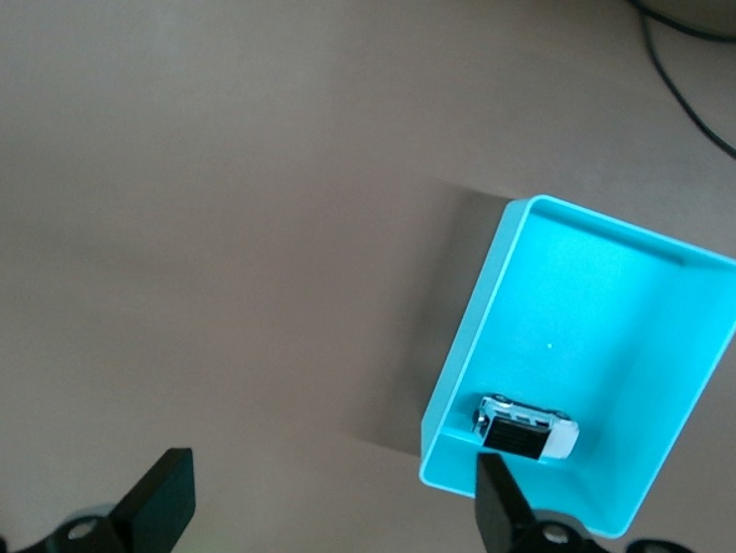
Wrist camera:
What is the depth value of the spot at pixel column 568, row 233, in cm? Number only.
54.5
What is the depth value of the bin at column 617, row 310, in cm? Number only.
56.5
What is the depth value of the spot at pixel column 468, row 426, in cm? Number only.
60.0
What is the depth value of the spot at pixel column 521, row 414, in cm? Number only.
55.8
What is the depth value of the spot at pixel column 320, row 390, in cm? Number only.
59.1
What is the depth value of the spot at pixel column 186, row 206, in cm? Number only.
54.4
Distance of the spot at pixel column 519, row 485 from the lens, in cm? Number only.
55.3
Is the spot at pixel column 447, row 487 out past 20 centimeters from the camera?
Yes.
